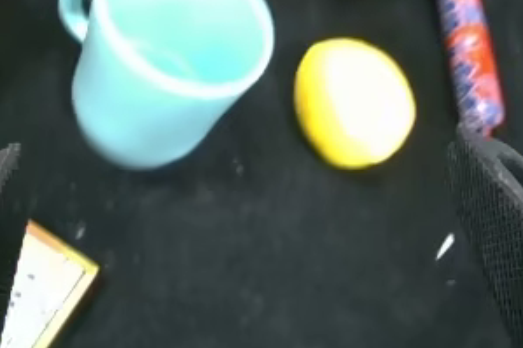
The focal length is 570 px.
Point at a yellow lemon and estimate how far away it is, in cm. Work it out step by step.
Location: (355, 107)
Edge pixels: (333, 40), (374, 162)
Apparent span = sqrt((374 - 333)^2 + (162 - 40)^2) = 129 px
Physical span: about 7.6 cm
Depth = focal length * physical span / apparent span = 570 * 7.6 / 129 = 33.6 cm
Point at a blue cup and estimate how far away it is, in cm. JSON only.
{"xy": [174, 34], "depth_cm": 29.3}
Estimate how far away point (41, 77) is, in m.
0.31
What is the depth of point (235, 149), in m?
0.33
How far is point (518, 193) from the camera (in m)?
0.10
